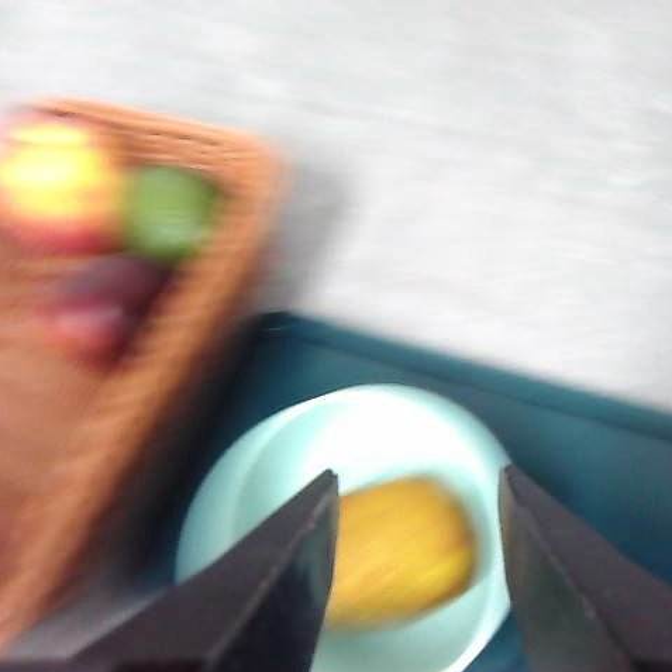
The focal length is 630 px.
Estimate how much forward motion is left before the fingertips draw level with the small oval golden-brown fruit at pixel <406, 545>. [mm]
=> approximately 97 mm
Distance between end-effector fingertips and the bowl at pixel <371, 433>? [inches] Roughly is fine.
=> approximately 6 in
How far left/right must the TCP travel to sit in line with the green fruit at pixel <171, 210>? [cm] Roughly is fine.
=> left by 12 cm
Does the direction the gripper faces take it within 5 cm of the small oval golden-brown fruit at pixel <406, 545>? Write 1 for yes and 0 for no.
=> 0
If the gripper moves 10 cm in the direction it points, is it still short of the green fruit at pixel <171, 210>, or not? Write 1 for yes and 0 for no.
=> 1
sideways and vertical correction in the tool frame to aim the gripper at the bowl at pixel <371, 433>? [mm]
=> left by 20 mm, down by 67 mm
